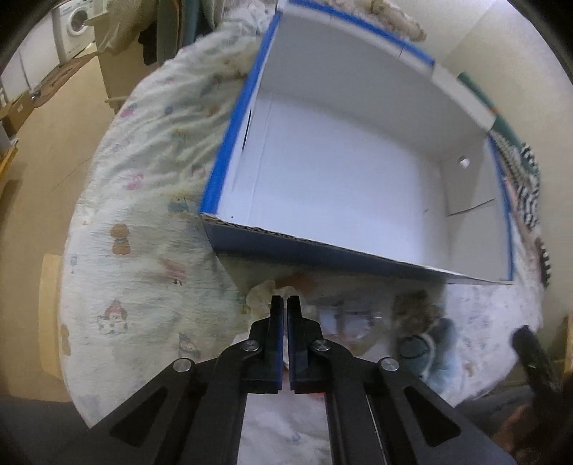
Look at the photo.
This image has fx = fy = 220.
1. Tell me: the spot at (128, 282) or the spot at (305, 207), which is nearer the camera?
the spot at (128, 282)
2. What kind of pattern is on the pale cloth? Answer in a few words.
Small scattered printed figures
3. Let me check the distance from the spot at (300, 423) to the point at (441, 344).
approx. 0.173 m
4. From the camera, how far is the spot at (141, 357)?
approx. 0.138 m
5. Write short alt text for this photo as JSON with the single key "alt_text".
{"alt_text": "A robot gripper reaching toward small items beside an open, empty bin on a printed cloth"}
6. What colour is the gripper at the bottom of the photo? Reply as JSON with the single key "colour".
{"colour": "black"}
